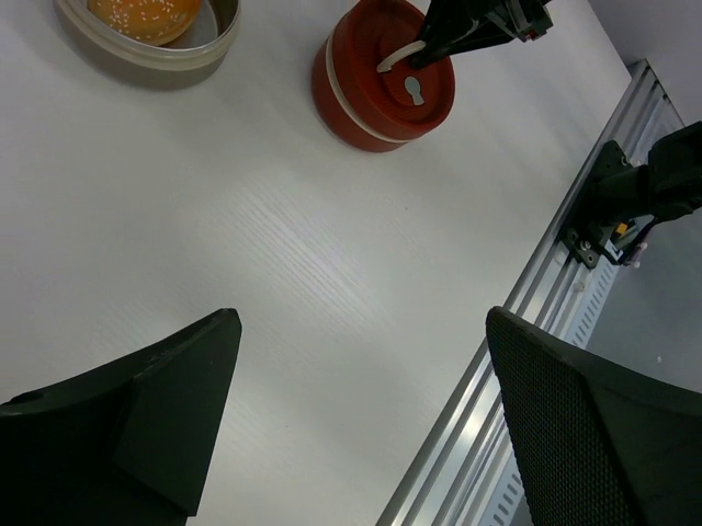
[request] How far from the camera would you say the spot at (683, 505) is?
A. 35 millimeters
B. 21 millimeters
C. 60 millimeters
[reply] C.
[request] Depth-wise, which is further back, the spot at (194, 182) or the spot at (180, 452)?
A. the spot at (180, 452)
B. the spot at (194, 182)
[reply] B.
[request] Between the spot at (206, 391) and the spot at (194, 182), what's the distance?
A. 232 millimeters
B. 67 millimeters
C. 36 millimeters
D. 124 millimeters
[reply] A.
